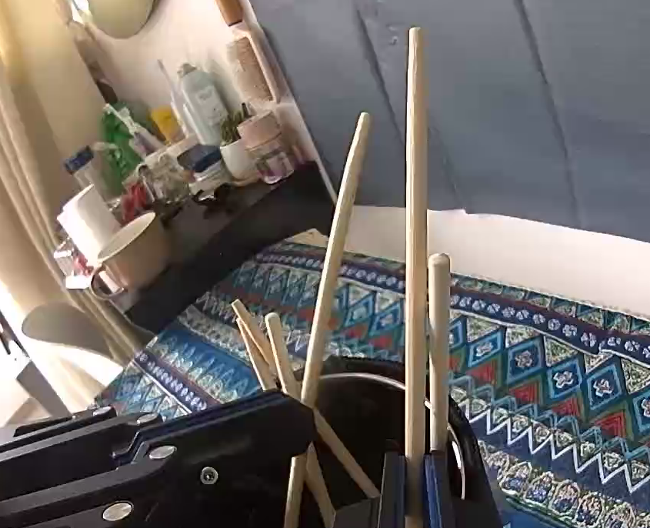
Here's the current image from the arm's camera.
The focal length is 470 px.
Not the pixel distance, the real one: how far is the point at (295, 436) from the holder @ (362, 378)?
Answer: 0.035 m.
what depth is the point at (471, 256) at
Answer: 0.531 m.
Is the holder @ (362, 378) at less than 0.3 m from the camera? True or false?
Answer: True.
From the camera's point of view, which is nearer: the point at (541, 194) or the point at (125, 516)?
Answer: The point at (125, 516).
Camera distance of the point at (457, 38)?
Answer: 0.404 m.
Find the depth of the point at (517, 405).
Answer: 0.303 m.
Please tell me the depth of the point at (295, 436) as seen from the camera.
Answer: 0.137 m.
